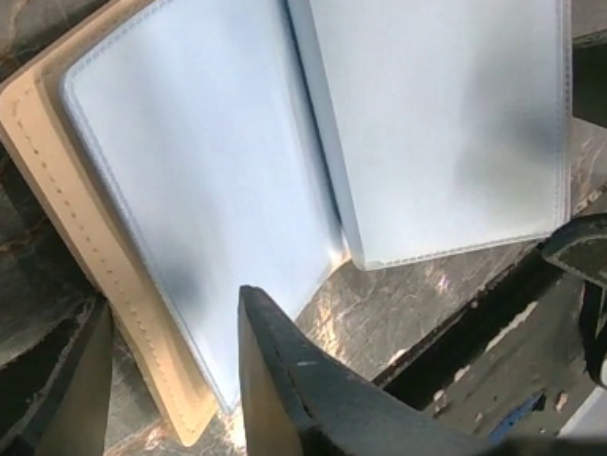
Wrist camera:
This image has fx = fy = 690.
Give me the direct distance from the point at <500, 201> to the point at <109, 282>. Give it in millimetres. A rough figure will do. Leave out the unit.
102
How far from the camera would you say the point at <252, 114> is in millimetres? A rough figure will do. Leave out the unit.
152
The point at <350, 338> is how far from the camera in millimetres? A rough figure will do. Leave out the unit.
228
How far off is the point at <120, 426> from whoever took this picture in millimetres? A rough figure will do. Leave out the unit.
163
How far is the point at <101, 209> to the point at <120, 426> in millimetres? A rough figure will do. Leave out the unit.
62
The point at <101, 209>: less than 70 millimeters from camera?
no
Under 60 millimeters from the camera, the point at <109, 282>?
no
